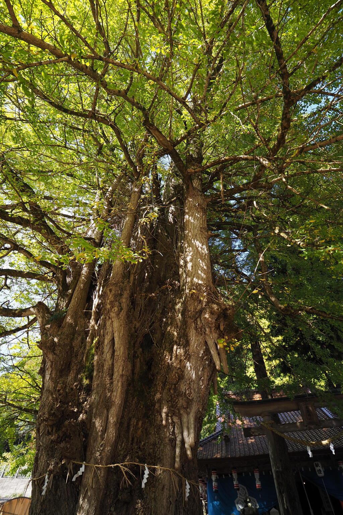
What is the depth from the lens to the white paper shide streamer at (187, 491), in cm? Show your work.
Edges: (186, 479), (186, 500)
Actual span across the line of sight ≈ 22.6 cm
Span in pixels = 500 - 479 = 21 px
Focal length ≈ 280 px
Depth = focal length * actual span / span in pixels = 280 * 22.6 / 21 = 301.3 cm
